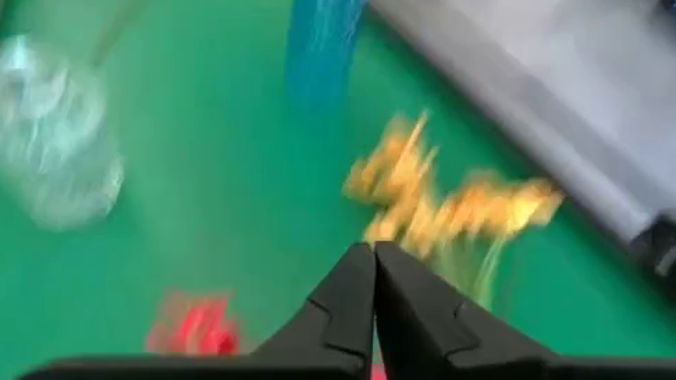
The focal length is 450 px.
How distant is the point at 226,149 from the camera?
34.8 cm

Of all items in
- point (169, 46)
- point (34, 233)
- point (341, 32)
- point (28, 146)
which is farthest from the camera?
point (169, 46)

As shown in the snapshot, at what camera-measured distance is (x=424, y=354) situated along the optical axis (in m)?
0.07

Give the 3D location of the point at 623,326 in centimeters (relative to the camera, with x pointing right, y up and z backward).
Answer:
(19.7, -9.4, -31.1)

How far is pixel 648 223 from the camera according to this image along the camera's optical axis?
0.36m

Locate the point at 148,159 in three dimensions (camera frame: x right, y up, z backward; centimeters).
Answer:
(-14.3, 2.3, -33.3)

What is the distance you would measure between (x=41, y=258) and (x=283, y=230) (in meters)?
0.15

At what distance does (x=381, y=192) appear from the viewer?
0.34m

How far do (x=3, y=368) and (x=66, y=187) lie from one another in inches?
4.13

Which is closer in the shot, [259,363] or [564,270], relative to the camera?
[259,363]

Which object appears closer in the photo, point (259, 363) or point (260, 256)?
point (259, 363)

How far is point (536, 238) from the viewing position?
0.34m

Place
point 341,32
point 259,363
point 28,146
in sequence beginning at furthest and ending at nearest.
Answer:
point 341,32 → point 28,146 → point 259,363

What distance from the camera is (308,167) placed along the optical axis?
35.0 cm

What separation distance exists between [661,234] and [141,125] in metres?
0.41

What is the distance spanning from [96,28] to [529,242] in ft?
1.37

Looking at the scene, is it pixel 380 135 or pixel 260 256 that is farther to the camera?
pixel 380 135

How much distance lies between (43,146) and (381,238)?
0.21m

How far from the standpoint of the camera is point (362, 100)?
1.314ft

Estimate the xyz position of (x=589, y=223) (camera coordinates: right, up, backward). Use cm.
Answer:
(19.8, -2.6, -35.8)

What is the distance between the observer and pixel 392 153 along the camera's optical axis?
36.7cm

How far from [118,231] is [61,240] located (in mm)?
35

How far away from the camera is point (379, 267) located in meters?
0.09
